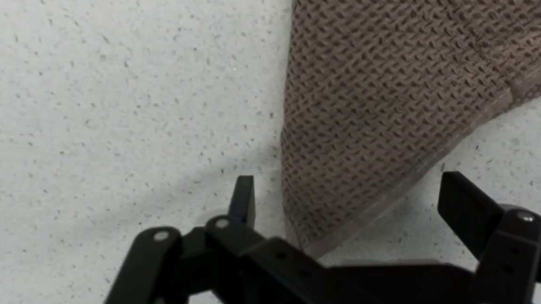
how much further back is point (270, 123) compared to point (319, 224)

My estimate is 2.6 cm.

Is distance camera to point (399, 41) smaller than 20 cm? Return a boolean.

True

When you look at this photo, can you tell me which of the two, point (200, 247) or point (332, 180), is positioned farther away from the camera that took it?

My answer is point (332, 180).

